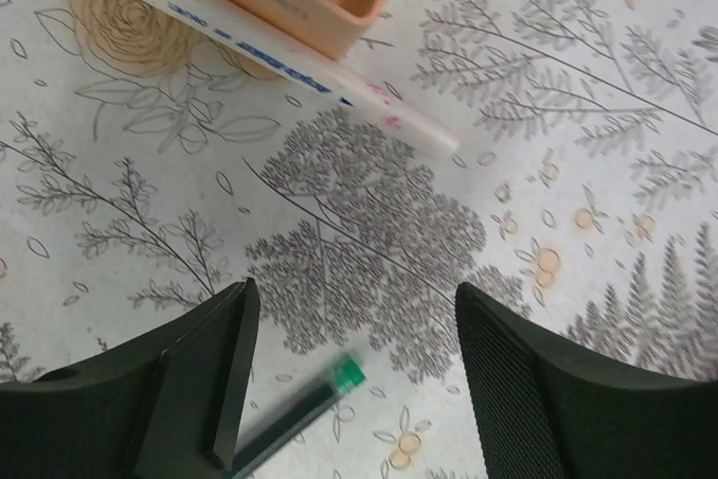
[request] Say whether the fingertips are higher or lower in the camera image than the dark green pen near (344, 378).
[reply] Higher
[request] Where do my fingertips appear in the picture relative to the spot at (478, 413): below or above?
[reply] Above
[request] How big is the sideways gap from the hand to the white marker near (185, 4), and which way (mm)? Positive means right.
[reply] -52
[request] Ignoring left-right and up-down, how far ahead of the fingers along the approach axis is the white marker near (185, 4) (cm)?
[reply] 6.0
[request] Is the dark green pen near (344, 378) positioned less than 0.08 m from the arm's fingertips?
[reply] Yes
